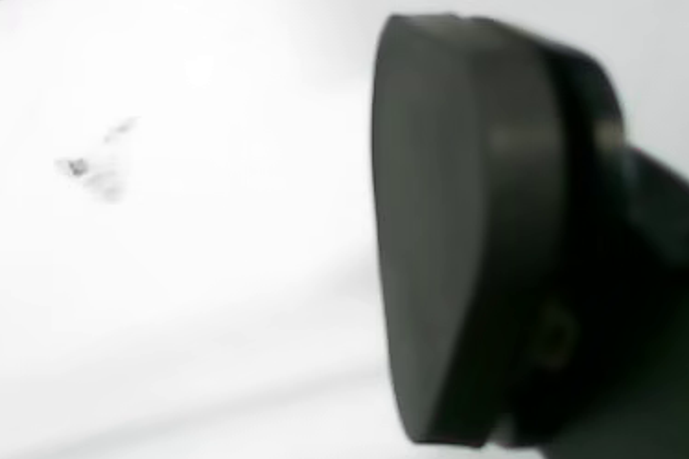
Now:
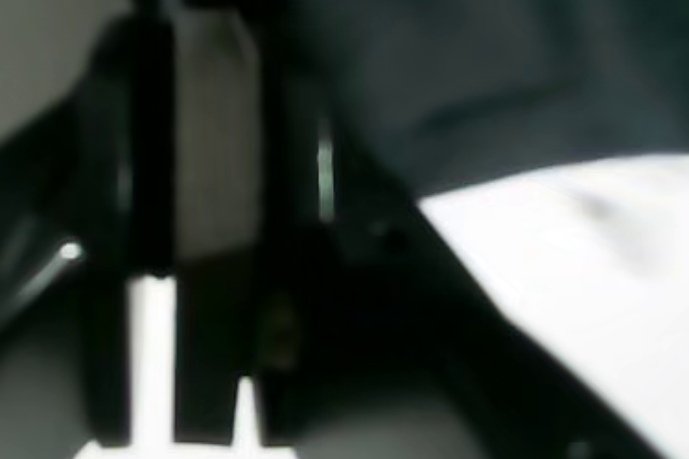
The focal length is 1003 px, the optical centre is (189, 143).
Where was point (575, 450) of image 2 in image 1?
on the gripper
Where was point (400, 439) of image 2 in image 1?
on the gripper
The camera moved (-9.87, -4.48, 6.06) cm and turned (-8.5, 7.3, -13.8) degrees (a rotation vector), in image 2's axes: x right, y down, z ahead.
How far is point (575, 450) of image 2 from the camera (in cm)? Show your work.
Match in image 1: it moves with the camera, so can't triangulate
Estimated depth ≈ 6.4 cm
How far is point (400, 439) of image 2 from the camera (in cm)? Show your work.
Match in image 1: it moves with the camera, so can't triangulate
Estimated depth ≈ 7.6 cm
